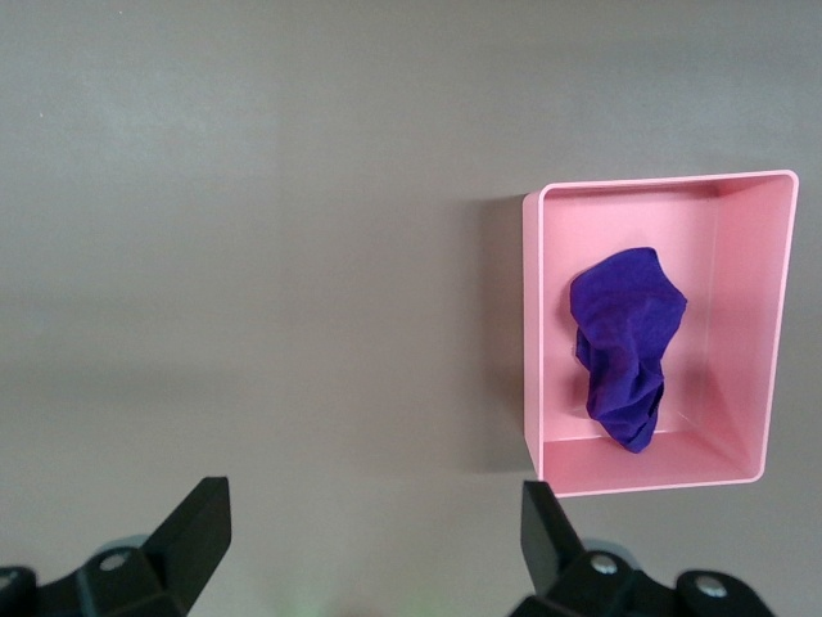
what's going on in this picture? a crumpled purple cloth sits inside a pink bin on a plain grey surface, with two black gripper fingers at the bottom edge.
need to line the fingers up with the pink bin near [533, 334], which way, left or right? right
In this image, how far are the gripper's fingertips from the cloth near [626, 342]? about 431mm
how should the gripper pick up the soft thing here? pinch a raised fold and lift
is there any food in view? no, there's no food in view.
